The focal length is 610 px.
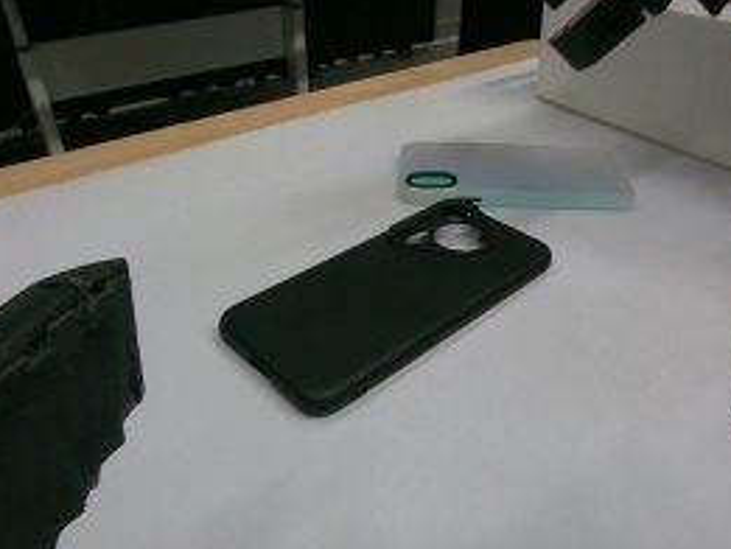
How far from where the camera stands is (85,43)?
1548 millimetres

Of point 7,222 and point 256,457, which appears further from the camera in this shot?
point 7,222

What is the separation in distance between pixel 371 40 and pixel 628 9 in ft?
8.06

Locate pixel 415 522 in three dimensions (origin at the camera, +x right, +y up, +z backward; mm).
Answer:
(17, -82, -201)

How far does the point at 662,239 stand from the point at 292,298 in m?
0.21

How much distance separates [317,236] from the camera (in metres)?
0.34

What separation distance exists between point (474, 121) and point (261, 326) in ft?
0.96

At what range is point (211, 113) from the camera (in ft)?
6.92

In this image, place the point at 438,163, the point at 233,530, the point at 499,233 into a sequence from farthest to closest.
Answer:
the point at 438,163, the point at 499,233, the point at 233,530

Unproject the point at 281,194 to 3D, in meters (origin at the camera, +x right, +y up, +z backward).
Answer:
(-0.053, 0.051, -0.386)

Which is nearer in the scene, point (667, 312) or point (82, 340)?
point (82, 340)

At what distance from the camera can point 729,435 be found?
0.23 meters

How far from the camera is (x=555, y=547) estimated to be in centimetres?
19.4

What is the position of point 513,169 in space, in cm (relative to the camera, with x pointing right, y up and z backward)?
(9.9, 7.0, -40.3)

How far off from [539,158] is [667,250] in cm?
12.1

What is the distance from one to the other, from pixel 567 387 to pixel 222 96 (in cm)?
217.3

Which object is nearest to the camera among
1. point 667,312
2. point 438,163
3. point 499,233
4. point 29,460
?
point 29,460

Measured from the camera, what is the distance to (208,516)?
0.20 metres

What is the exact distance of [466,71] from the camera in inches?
25.08

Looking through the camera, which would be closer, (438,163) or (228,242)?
(228,242)

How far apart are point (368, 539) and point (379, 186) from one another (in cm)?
24.4

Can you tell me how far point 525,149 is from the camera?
431 millimetres

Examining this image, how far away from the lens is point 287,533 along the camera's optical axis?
7.83 inches
